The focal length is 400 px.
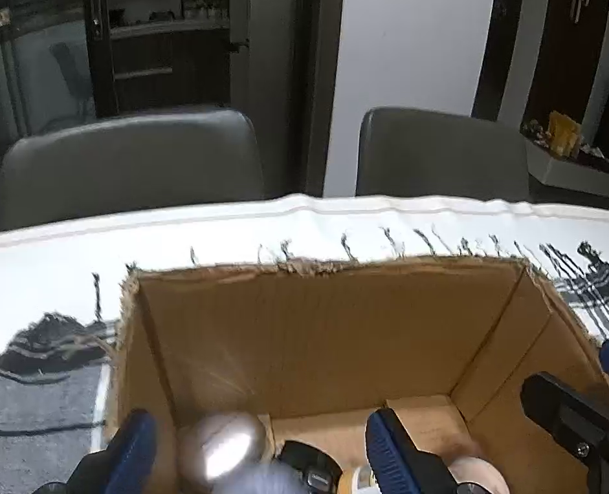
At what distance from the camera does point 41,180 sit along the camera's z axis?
448mm

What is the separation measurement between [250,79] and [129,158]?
1069mm

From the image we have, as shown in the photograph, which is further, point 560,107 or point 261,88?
point 560,107

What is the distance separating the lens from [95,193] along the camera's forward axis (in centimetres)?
47.8

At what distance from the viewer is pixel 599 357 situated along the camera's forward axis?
0.535 feet

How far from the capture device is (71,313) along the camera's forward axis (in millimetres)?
337

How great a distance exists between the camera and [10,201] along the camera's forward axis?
43.5cm

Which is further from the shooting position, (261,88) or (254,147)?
(261,88)

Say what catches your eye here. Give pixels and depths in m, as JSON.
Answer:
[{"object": "brown cardboard box", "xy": [330, 327], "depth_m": 0.215}]

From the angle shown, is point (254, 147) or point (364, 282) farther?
point (254, 147)

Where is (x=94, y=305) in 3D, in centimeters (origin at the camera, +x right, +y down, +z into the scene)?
(-20.6, 5.2, 34.9)

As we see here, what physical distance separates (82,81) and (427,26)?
1179 millimetres

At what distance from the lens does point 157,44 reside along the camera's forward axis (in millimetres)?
2635

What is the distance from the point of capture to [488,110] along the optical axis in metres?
2.710

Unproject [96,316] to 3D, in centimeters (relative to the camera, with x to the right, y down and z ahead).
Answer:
(-19.8, 6.1, 33.7)

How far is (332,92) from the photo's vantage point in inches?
50.53

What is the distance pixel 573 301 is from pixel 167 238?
520mm

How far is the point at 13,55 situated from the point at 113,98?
41.4 cm
